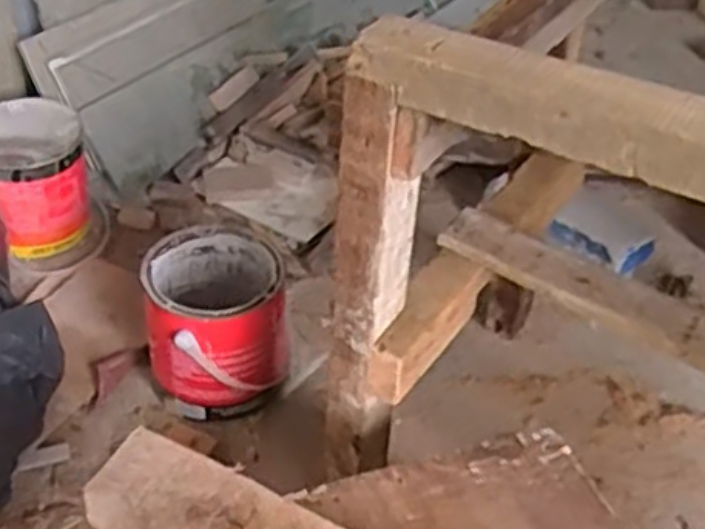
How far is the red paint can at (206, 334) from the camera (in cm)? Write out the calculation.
Edge pixels: (214, 224), (214, 418)
Physical size ≈ 21.2 cm
Apparent size = 418 - 224 = 194 px
Focal length ≈ 900 px
Depth = focal length * physical size / apparent size = 900 * 21.2 / 194 = 98.4 cm
